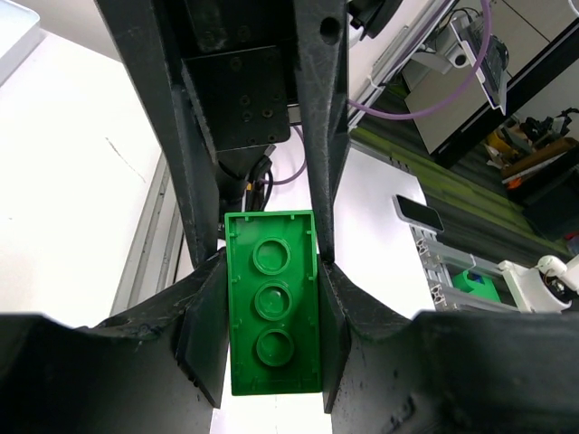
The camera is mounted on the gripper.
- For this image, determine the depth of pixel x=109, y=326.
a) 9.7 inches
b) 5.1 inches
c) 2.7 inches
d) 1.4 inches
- c
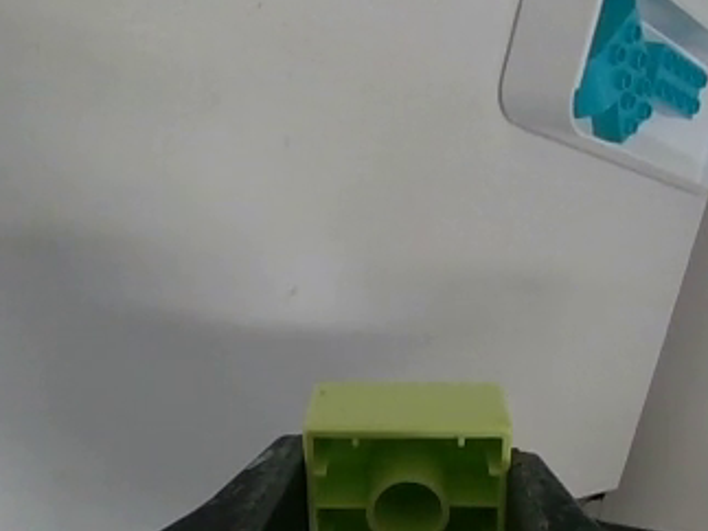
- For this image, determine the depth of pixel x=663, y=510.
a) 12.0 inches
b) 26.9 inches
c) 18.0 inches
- b
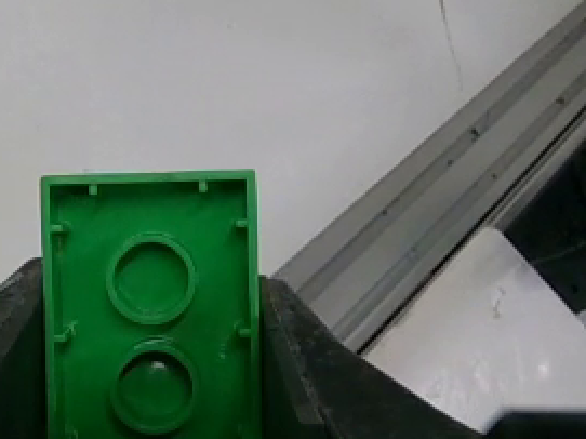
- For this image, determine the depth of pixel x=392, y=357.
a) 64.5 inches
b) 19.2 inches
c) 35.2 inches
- b
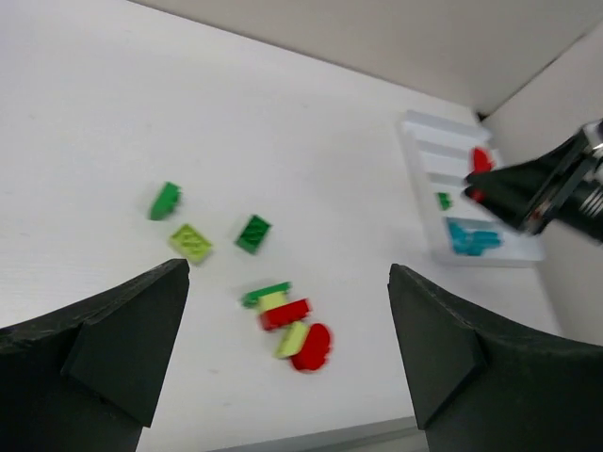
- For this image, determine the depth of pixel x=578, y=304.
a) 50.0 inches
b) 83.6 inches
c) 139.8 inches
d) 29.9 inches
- d
